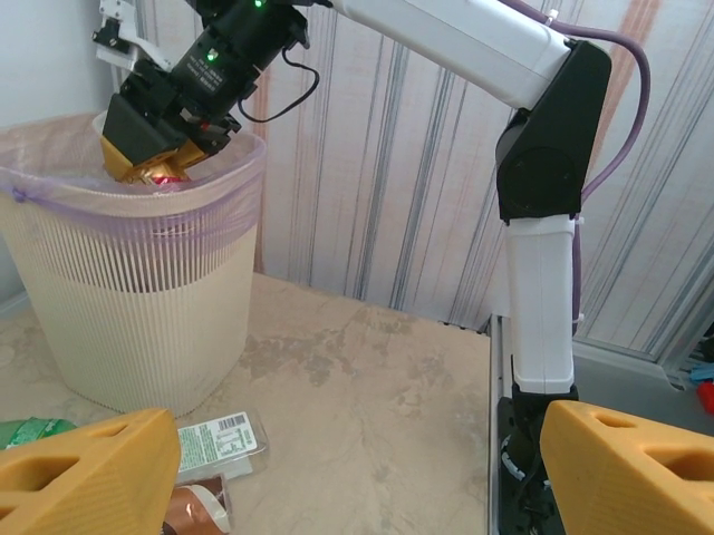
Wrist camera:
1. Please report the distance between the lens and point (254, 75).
The depth is 36.9 cm.
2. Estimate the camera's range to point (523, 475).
It's about 49.4 cm away.
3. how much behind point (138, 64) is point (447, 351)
By about 34.9 cm.
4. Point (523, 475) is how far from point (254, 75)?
My estimate is 50.6 cm.
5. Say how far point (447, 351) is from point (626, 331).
~32.8 cm
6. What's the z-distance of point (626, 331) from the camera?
That's 75.0 cm.
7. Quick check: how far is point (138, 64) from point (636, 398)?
I get 78.1 cm.
